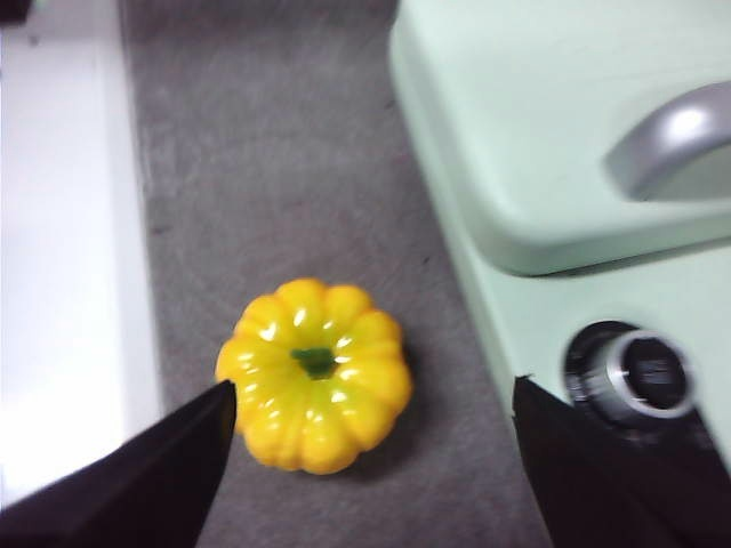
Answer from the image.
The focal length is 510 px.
If the gripper swept sideways toward the knob at pixel [637, 383], which of its sides, left or right, would the gripper reach last, as seen from the camera?
right
If a tool sits on the left side of the lid at pixel [541, 94] in the camera's view and pushes it sideways, will the lid at pixel [541, 94] move away from the gripper?
yes
If this photo were flipped left to right, which half would the knob at pixel [637, 383] appear in, left or right?
left
